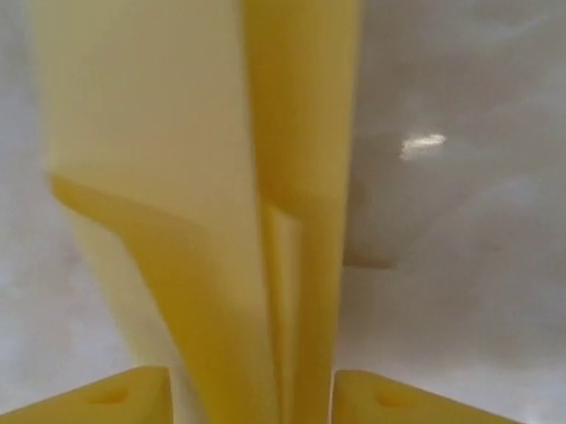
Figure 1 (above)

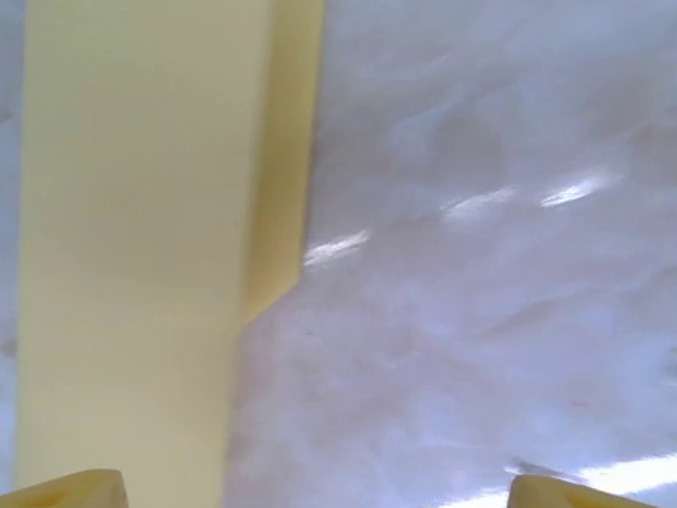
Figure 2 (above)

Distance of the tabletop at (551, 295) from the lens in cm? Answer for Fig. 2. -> 17.8
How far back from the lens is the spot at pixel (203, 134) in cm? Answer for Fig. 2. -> 18.3
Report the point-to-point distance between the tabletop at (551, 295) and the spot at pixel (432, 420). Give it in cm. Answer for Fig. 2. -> 5.2
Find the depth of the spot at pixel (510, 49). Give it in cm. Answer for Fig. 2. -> 17.4
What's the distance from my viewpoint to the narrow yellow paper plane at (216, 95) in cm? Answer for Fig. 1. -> 12.6
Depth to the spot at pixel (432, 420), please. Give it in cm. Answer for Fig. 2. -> 18.4
